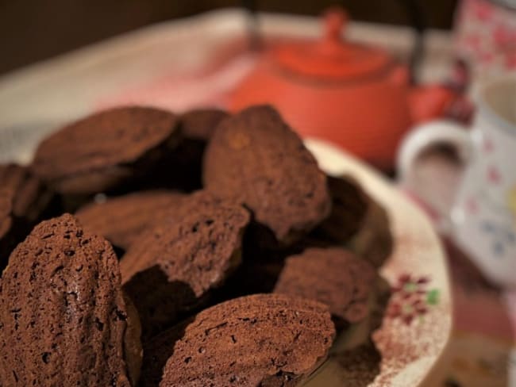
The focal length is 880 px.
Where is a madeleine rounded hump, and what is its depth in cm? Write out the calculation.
Location: (102, 146)
Edge pixels: (35, 173), (176, 117)
Apparent size = √((176 - 35)² + (173 - 117)²) = 152 px
Real size ≈ 7.8 cm
Depth = focal length · real size / apparent size = 880 · 7.8 / 152 = 45.2 cm
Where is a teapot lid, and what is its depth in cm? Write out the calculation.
Location: (332, 55)
Edge pixels: (271, 53), (389, 56)
Apparent size = √((389 - 271)² + (56 - 53)²) = 118 px
Real size ≈ 8.2 cm
Depth = focal length · real size / apparent size = 880 · 8.2 / 118 = 61.2 cm
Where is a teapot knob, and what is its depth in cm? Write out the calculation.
Location: (334, 24)
Edge pixels: (331, 40), (337, 7)
Apparent size = √((337 - 331)² + (40 - 7)²) = 34 px
Real size ≈ 2.3 cm
Depth = focal length · real size / apparent size = 880 · 2.3 / 34 = 59.5 cm
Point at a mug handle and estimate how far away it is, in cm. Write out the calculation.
Location: (431, 139)
Edge pixels: (398, 172), (463, 126)
Apparent size = √((463 - 398)² + (172 - 126)²) = 80 px
Real size ≈ 4.8 cm
Depth = focal length · real size / apparent size = 880 · 4.8 / 80 = 52.8 cm
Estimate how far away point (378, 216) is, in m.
0.501
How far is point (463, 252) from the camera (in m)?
0.530
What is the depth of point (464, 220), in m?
0.521
